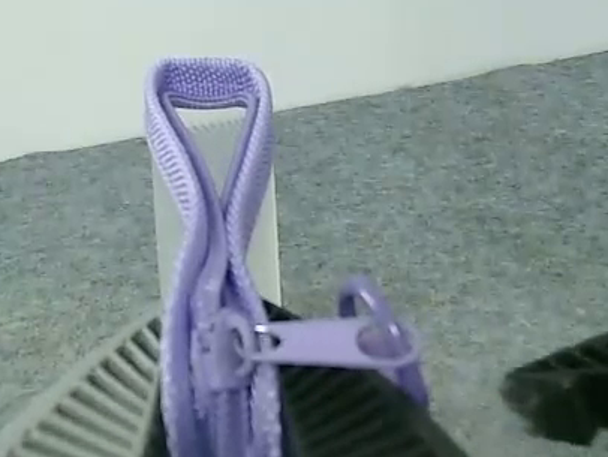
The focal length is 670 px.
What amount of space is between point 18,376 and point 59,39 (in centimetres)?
26.4

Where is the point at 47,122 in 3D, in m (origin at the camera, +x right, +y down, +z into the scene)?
(-0.210, -0.087, 0.539)

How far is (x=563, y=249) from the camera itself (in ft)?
1.429

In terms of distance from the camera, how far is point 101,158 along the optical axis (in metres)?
0.543

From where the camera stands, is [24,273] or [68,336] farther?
[24,273]

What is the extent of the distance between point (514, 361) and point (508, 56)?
346mm

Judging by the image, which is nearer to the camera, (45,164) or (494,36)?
(45,164)

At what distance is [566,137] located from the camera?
0.532m

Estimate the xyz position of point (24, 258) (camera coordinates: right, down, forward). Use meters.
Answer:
(-0.190, 0.021, 0.451)

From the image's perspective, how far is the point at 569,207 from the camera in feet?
1.530

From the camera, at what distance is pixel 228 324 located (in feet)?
0.350

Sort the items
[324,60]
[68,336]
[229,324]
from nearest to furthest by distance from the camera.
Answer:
[229,324] < [68,336] < [324,60]

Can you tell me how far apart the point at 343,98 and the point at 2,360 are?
0.357 m

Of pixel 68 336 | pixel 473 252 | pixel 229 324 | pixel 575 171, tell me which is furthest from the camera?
pixel 575 171

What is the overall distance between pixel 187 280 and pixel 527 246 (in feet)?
1.196

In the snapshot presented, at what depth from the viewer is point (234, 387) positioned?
104 millimetres

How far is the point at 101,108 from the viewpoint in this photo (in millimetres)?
545

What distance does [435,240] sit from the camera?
448mm

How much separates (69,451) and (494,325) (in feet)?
1.086

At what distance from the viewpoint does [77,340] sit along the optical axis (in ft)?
1.288

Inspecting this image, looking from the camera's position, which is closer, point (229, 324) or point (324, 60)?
point (229, 324)

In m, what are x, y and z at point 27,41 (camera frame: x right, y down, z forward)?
(-0.210, -0.142, 0.498)
